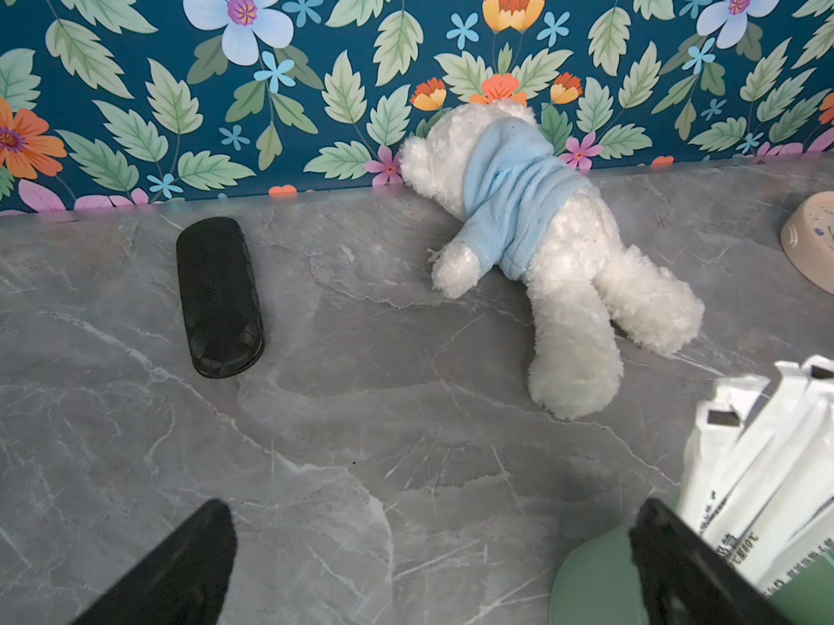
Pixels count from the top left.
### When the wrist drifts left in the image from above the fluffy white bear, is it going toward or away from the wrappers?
away from

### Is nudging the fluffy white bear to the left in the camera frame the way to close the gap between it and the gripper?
yes

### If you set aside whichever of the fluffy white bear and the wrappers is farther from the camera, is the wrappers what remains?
yes

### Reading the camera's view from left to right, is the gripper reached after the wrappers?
no

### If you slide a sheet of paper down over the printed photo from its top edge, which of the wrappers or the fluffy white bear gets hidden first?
the fluffy white bear

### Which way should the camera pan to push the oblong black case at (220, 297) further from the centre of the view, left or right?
right

